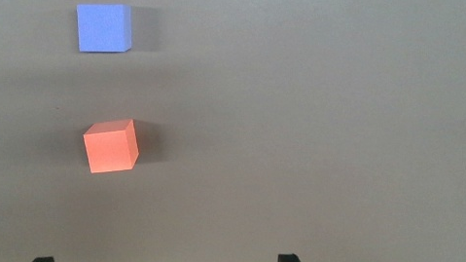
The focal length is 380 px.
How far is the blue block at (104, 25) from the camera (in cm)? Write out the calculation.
Actual size: about 6.1 cm
Edges: (104, 5), (104, 52)
Size in the image = 52 - 5 = 47 px
Distance from the camera = focal length * actual size / size in the image = 380 * 6.1 / 47 = 49.3 cm
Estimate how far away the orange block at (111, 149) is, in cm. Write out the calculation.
Actual size: about 7.7 cm
Edges: (108, 121), (114, 171)
Size in the image = sqrt((114 - 108)^2 + (171 - 121)^2) = 50 px
Distance from the camera = focal length * actual size / size in the image = 380 * 7.7 / 50 = 58.5 cm
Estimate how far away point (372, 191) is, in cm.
62.8
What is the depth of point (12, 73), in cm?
58.4
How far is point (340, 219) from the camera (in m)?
0.646
